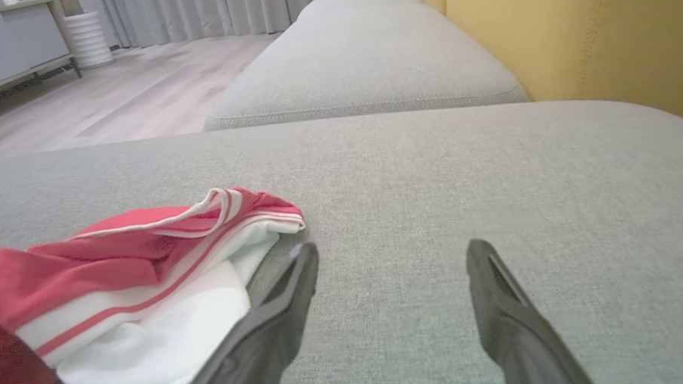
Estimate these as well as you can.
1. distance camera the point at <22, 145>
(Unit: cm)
172.8 centimetres.
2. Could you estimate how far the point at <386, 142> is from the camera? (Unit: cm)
34.8 centimetres.
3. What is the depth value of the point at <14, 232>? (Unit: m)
0.294 metres.
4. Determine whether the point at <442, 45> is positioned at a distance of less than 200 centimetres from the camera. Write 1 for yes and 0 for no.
1
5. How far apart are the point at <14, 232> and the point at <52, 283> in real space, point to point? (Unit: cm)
18.2 centimetres.
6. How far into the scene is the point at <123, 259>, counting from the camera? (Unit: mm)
189 millimetres.
